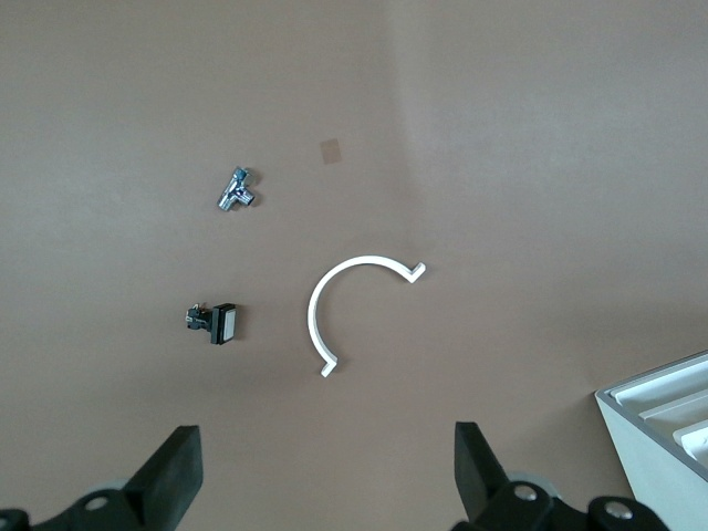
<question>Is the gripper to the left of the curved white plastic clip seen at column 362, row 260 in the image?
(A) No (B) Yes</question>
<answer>B</answer>
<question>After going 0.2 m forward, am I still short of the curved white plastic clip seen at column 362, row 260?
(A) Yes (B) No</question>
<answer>A</answer>
